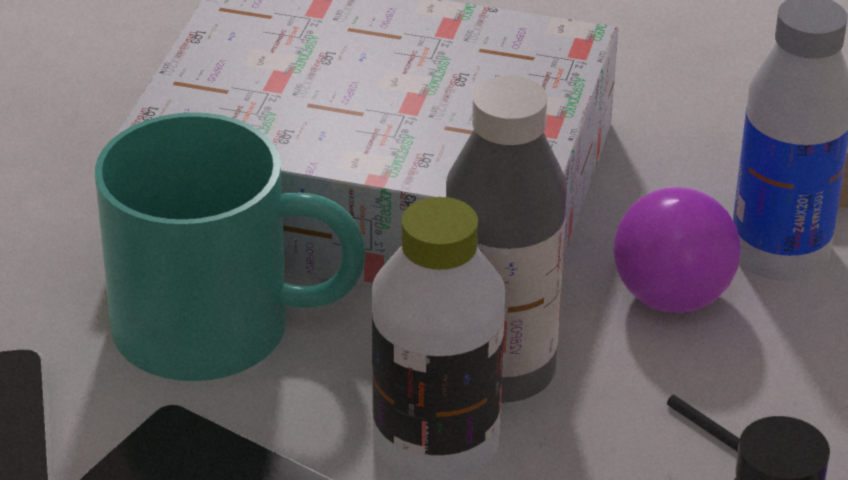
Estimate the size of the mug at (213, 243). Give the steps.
Actual size ≈ 11.1 cm
Edges: (103, 255), (359, 229)
Size in the image = √((359 − 103)² + (255 − 229)²) = 257 px
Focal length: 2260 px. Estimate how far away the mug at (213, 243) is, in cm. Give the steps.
Depth = focal length × actual size ÷ size in the image = 2260 × 11.1 ÷ 257 = 97.6 cm
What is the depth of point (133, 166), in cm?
99.6
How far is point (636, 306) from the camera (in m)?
1.032
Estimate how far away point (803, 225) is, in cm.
102.7
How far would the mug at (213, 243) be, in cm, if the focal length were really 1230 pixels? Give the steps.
Depth = focal length × actual size ÷ size in the image = 1230 × 11.1 ÷ 257 = 53.1 cm
